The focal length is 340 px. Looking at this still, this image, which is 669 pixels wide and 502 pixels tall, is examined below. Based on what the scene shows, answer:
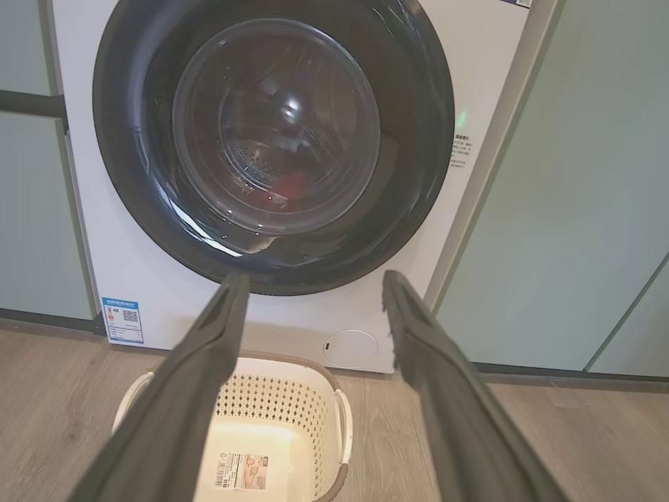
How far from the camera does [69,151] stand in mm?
494

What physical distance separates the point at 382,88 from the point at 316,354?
0.521 meters

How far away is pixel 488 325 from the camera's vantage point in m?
0.707

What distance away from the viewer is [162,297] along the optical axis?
0.635 m

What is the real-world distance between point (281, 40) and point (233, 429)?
628mm

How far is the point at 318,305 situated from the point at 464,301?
28.0 centimetres

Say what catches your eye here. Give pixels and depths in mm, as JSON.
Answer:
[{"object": "clothes", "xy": [293, 189], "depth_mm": 544}]

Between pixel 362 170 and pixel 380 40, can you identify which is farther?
pixel 362 170

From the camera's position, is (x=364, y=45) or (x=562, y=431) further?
(x=562, y=431)

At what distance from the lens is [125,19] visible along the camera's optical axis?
38.1 cm

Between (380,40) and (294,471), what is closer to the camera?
(380,40)

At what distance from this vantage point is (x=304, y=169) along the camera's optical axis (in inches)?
20.77

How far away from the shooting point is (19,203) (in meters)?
0.532

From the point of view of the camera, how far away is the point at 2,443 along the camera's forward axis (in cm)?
52.3

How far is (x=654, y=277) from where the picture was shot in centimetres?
67.6

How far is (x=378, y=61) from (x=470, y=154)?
0.634 feet

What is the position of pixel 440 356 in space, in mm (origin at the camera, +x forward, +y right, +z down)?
(74, 22, 22)

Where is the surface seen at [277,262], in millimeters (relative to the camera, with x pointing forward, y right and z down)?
(560, -94, 19)
